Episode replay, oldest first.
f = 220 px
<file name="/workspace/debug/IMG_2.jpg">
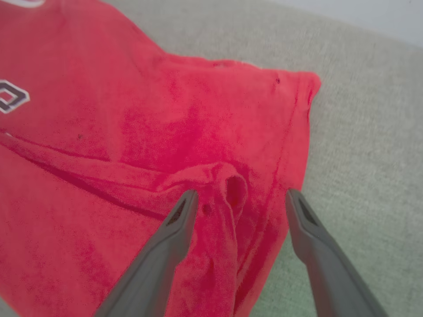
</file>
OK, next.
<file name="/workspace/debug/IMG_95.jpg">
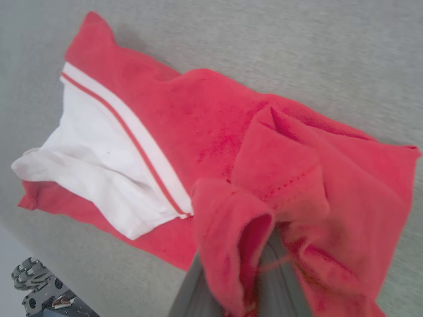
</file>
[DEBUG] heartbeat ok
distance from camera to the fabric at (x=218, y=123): 6.1 inches
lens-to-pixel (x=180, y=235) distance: 6.4 inches
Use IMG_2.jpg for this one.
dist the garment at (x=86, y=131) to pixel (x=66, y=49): 3.5 inches
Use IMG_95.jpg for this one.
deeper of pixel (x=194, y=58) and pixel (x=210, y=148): pixel (x=194, y=58)
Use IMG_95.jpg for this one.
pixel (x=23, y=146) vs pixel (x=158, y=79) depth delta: 4.2 inches
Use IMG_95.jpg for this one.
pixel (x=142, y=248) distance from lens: 6.8 inches
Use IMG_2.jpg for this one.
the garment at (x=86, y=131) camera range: 6.3 inches
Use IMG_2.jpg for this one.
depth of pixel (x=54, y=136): 6.4 inches
